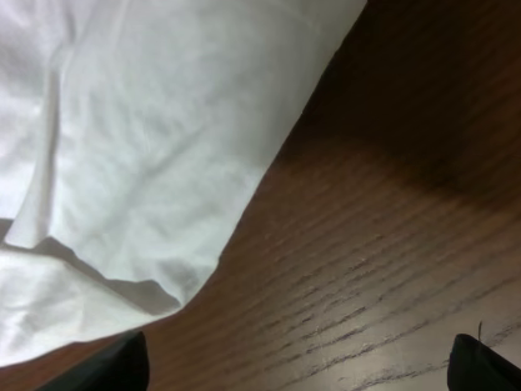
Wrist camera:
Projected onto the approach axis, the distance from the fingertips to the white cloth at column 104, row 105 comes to 0.106 meters.
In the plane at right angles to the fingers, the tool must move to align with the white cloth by 0.085 meters to the left and 0.043 meters up.
